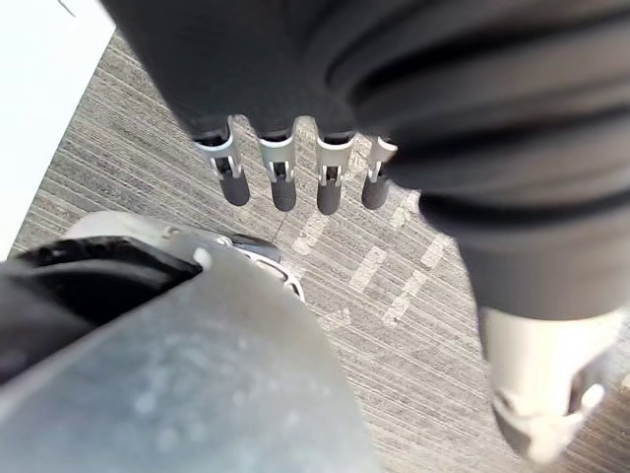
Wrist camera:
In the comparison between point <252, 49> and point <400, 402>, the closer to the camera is point <252, 49>.
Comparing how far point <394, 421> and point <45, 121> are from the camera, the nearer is point <45, 121>.
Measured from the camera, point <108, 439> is 6.2 cm away.
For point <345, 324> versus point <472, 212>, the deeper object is point <345, 324>.
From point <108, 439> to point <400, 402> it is 84.2 cm.
